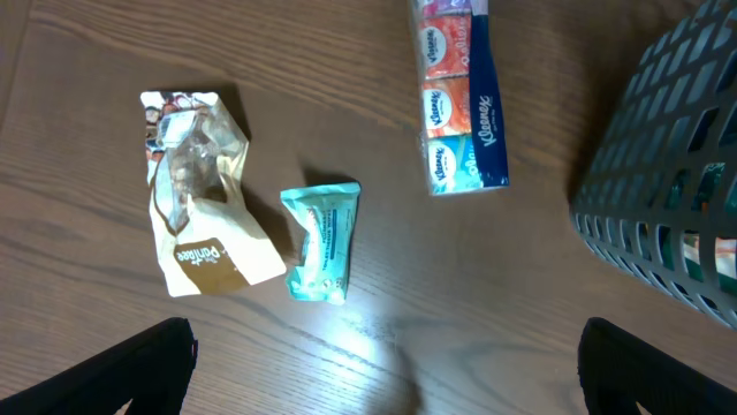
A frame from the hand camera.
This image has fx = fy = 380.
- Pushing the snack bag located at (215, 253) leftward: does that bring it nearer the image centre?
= no
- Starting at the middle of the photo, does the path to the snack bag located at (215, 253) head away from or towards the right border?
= away from
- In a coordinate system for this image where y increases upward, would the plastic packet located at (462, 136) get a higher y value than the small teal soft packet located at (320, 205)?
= yes
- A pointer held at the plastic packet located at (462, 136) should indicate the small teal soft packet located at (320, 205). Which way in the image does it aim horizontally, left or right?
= left
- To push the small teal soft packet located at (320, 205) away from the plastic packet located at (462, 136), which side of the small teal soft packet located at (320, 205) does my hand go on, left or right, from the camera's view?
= right
